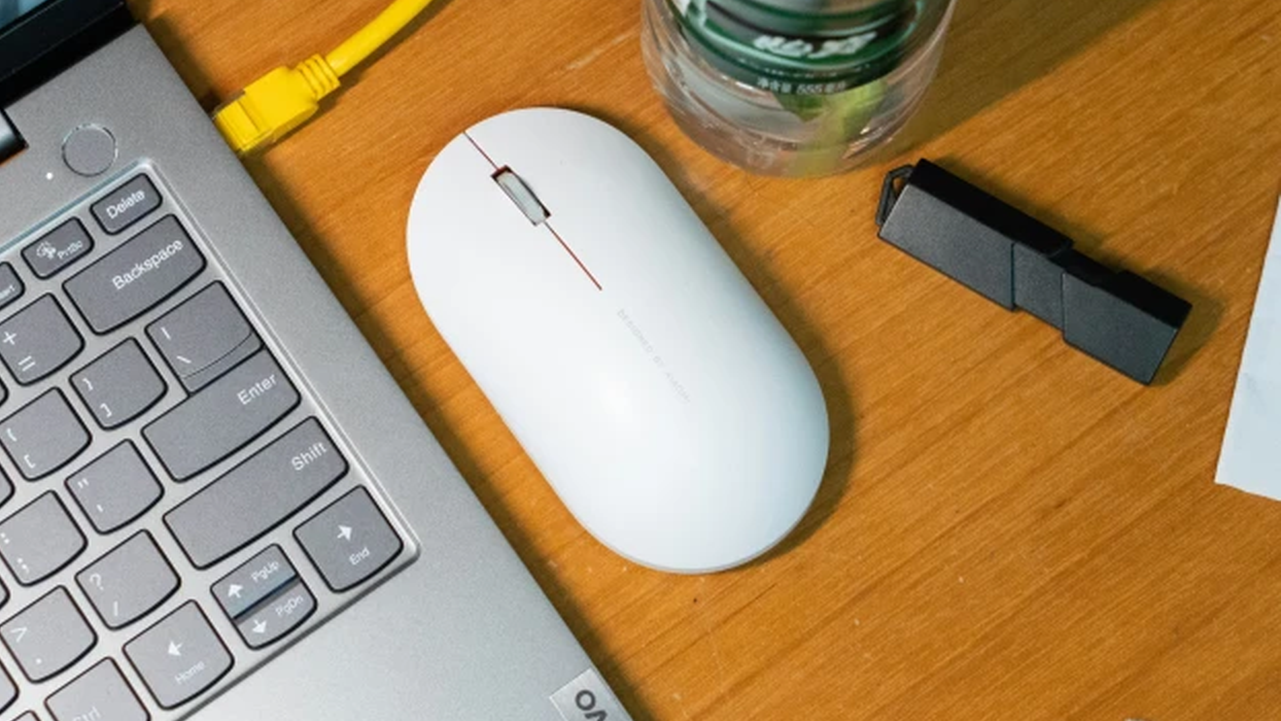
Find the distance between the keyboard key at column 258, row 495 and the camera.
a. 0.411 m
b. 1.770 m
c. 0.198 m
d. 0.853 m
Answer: a. 0.411 m
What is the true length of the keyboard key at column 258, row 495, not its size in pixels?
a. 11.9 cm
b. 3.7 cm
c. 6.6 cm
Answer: b. 3.7 cm
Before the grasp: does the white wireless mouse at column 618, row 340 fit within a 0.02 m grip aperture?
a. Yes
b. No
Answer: b. No
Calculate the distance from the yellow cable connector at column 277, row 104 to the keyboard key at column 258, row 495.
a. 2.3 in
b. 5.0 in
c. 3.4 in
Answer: c. 3.4 in
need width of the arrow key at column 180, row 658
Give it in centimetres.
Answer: 1.7 cm.
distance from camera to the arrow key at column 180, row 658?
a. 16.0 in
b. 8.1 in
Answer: a. 16.0 in
